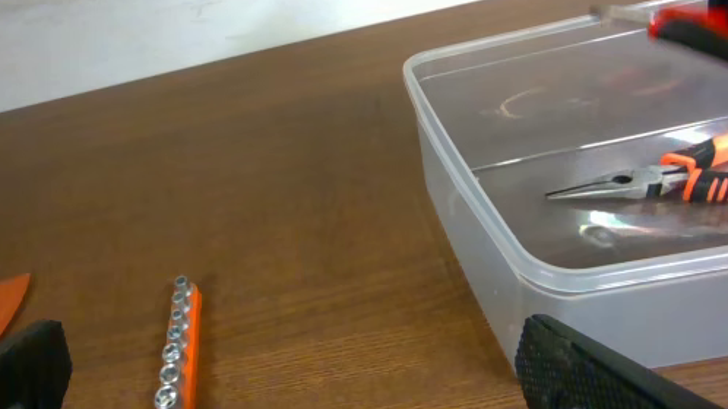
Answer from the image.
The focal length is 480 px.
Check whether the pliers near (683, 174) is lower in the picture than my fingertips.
No
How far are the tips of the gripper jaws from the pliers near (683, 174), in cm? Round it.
About 31 cm
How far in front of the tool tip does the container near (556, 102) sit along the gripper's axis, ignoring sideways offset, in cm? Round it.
About 24 cm
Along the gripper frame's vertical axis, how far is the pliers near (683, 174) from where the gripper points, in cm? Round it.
6 cm down
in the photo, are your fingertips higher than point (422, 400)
Yes
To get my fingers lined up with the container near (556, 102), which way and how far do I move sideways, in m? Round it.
0.17 m right
